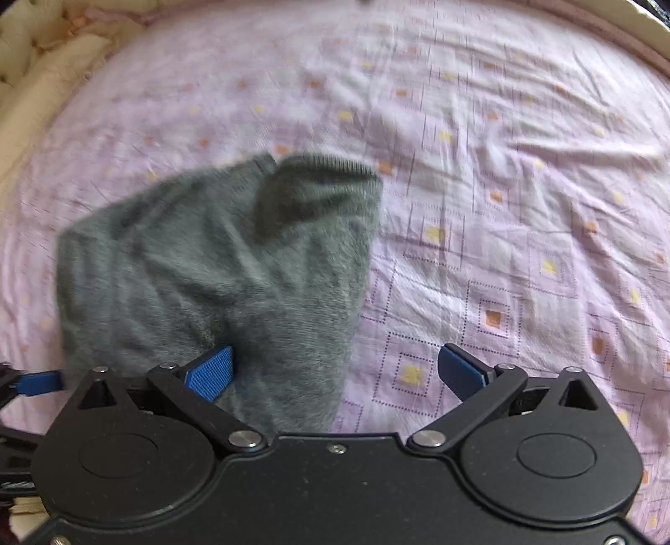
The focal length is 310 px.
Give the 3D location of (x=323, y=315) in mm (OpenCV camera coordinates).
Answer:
(-9, 19, 165)

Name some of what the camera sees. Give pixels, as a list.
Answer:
- tufted headboard (42, 63)

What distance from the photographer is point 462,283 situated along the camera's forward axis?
0.193m

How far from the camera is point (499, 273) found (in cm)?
19.2

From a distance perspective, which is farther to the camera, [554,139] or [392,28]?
[392,28]

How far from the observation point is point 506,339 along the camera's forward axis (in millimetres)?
176

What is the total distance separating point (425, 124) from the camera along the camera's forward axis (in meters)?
0.239

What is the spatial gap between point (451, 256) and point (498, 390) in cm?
13.6

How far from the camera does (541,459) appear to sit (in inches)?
1.76

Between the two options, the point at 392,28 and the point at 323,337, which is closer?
the point at 323,337

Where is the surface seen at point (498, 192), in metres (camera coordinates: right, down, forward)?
(0.119, -0.066, 0.210)

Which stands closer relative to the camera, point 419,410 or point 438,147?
point 419,410

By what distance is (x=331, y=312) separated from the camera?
0.166 metres

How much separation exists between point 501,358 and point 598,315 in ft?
0.292

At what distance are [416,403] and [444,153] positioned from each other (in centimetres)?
18.6

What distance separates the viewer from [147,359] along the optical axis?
0.551 ft

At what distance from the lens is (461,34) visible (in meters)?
0.290

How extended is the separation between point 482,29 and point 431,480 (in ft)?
1.592
